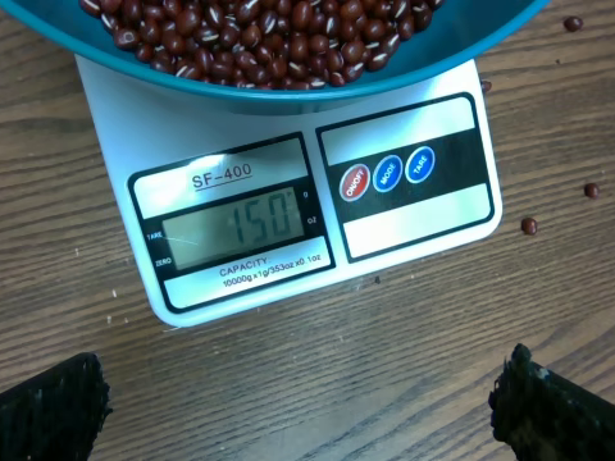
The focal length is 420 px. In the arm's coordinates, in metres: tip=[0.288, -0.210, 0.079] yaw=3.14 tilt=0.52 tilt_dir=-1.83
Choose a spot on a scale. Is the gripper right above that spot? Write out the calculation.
Scale: at (276, 205)
Where the gripper would land: (279, 317)
Offset right in the image ≈ -0.003 m
Offset up in the image ≈ 0.047 m
Image right, in the arm's axes = (cos(yaw), sin(yaw)) = (cos(3.14), sin(3.14)) = (-1.000, 0.002)
Image up, in the arm's axes = (-sin(yaw), cos(yaw)) = (-0.002, -1.000)
Move = offset right × image right + offset up × image up = -0.003 × (-1.000, 0.002) + 0.047 × (-0.002, -1.000) = (0.003, -0.047) m
New position = tip + move = (0.288, -0.210) + (0.003, -0.047) = (0.291, -0.257) m
Length of the move = √(0.003² + (-0.047)²) = 0.047 m
Lined up (within 0.02 m)? 0.047 ≥ 0.02, so no
